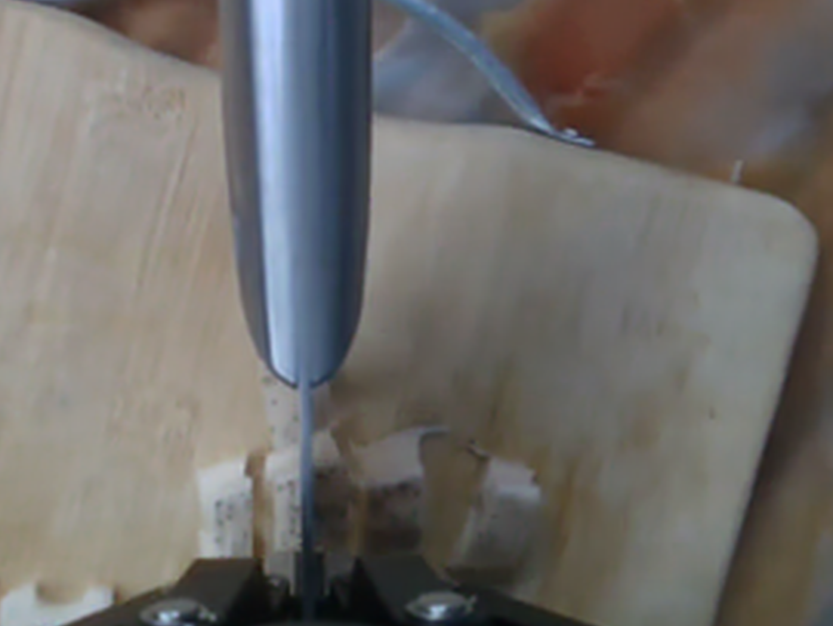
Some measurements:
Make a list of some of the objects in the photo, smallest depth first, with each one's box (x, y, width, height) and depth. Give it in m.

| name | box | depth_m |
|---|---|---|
| chopped food piece | [450, 459, 93, 121] | 0.289 |
| chopped food piece | [355, 429, 86, 126] | 0.289 |
| chopped food piece | [197, 456, 56, 102] | 0.293 |

